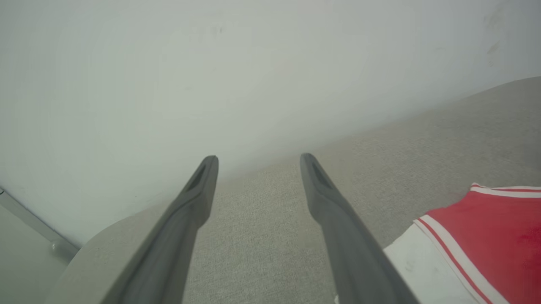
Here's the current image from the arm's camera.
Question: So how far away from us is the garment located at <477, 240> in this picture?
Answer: 192 millimeters

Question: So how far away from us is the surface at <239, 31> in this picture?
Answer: 436 millimeters

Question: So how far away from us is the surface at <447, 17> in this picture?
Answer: 483 millimeters

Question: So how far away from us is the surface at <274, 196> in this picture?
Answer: 333 millimeters

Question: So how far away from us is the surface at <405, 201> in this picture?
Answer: 257 millimeters

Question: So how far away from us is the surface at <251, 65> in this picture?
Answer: 471 millimeters

